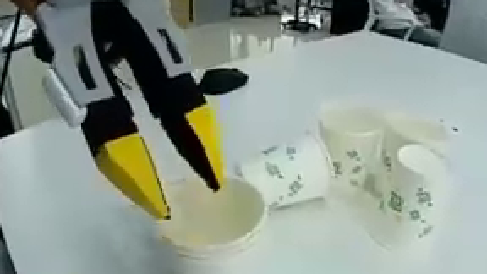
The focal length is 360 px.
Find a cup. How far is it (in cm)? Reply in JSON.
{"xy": [291, 173], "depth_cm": 33.9}
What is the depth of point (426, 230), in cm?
29.7
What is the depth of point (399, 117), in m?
0.37
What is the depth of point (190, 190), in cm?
24.4
